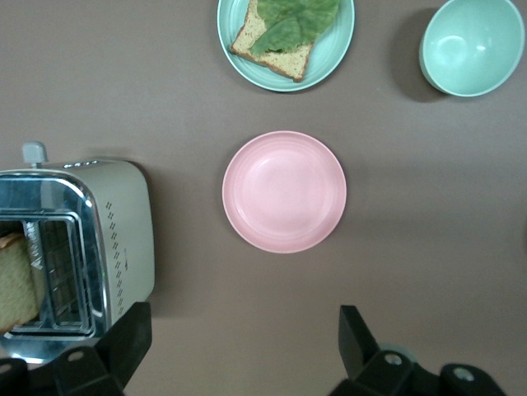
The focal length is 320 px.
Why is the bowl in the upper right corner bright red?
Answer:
It is not red; it is mint green.
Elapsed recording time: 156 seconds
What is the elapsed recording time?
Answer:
156 seconds.
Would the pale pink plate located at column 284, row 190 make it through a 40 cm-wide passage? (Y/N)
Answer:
Y
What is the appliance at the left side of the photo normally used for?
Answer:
Toasting bread.
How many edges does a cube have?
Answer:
A cube has twelve edges.
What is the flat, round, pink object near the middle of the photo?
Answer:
It is a pink plate.
